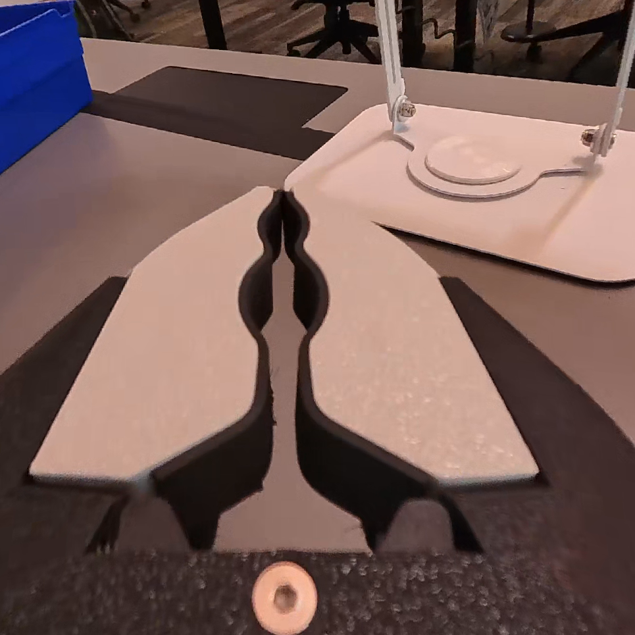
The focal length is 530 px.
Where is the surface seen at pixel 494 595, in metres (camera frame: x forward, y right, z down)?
(0.056, 0.016, 0.025)

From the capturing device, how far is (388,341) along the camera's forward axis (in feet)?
0.280

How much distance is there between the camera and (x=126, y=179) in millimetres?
399

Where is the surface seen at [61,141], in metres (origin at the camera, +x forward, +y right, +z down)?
(0.468, -0.245, -0.171)

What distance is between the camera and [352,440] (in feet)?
0.237

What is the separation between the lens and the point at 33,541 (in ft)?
0.200

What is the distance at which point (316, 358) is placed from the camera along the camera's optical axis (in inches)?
3.22

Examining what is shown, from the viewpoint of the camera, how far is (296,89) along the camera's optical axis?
496 mm

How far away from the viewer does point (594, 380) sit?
0.237 metres

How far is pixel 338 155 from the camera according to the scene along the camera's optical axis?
38.4 centimetres

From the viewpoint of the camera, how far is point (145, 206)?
0.370 m

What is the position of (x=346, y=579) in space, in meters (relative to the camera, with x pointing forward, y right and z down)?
(0.056, 0.002, 0.024)
